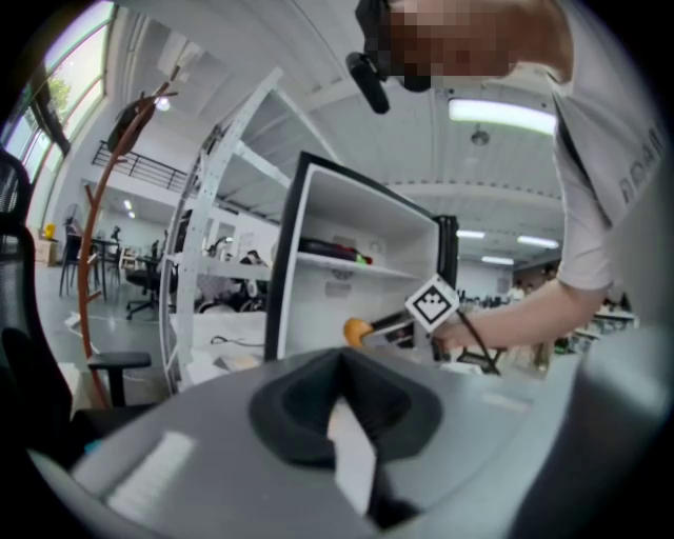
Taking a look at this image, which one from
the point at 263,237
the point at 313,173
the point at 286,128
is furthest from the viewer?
the point at 263,237

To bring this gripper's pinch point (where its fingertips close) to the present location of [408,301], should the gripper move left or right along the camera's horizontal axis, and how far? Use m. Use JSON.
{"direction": "right", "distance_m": 0.113}

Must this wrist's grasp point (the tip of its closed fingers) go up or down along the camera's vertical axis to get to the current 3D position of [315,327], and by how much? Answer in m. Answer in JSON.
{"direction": "down", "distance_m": 0.128}

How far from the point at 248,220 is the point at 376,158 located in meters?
4.429

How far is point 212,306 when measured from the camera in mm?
1000

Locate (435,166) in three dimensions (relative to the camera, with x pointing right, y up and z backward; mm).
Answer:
(1452, 1532, -1909)

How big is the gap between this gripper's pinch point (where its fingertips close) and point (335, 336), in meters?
0.417

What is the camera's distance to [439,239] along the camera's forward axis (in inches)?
15.75

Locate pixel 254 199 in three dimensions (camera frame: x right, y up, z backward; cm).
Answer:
(-50.6, 42.2, -84.8)

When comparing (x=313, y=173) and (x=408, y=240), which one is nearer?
(x=313, y=173)

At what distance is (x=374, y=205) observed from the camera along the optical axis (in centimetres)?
35.6

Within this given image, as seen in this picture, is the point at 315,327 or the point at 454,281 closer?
the point at 454,281

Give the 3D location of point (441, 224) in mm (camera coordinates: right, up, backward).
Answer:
(295, 127, -397)

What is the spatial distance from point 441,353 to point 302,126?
1.119 metres

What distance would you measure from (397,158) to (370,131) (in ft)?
1.996

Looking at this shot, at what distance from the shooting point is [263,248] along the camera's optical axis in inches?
179.96

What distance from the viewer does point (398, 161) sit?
201.8cm

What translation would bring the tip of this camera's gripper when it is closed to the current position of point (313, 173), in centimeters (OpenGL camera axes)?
(-5.3, 22.9, -15.1)

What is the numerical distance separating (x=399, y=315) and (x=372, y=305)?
201 millimetres

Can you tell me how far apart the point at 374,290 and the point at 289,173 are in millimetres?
1215

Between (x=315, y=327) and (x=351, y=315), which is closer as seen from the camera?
(x=315, y=327)

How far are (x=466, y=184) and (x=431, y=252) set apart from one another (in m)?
2.821

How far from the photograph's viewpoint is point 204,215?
14.83 inches

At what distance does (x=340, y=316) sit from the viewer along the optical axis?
1.654 feet

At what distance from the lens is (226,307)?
1.066 meters

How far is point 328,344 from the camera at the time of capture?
479 millimetres

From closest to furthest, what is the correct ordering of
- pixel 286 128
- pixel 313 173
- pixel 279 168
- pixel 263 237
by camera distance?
1. pixel 313 173
2. pixel 286 128
3. pixel 279 168
4. pixel 263 237
